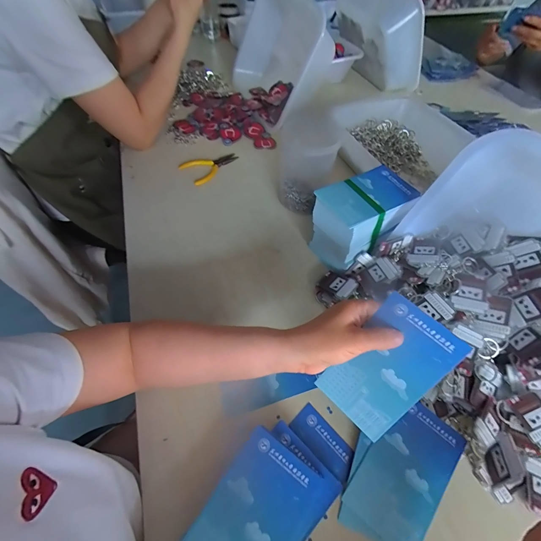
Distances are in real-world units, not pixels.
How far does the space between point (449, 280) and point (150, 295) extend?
41.8 centimetres

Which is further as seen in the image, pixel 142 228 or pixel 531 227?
pixel 142 228

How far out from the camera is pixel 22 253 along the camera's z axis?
616 millimetres

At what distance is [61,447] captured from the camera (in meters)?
0.21

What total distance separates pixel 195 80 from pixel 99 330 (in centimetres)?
72.9

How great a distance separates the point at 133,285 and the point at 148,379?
0.543 feet

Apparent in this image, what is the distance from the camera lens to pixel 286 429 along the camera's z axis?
0.31 metres

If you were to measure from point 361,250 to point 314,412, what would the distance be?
237 mm

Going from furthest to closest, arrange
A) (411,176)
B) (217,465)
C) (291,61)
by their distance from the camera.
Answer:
(291,61)
(411,176)
(217,465)

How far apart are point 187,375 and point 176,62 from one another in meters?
0.61

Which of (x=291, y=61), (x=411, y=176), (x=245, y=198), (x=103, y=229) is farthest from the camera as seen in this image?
(x=291, y=61)

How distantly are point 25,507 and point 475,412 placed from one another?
1.412ft

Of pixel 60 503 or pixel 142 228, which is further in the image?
pixel 142 228

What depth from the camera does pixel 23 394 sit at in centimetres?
19.7

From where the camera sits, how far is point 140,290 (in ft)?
1.36

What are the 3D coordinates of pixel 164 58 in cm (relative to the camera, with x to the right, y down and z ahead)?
(-21.0, -42.0, 55.1)

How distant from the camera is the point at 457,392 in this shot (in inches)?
12.93

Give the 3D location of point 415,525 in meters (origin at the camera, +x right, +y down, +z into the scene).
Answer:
(0.144, 0.254, 0.276)

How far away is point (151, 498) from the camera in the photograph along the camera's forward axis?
28.4 cm

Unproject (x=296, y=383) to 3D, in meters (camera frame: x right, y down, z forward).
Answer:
(0.034, 0.144, 0.353)

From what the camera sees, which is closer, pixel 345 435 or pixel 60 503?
pixel 60 503

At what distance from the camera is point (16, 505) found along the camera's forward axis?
17.0cm

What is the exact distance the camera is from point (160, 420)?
321 millimetres
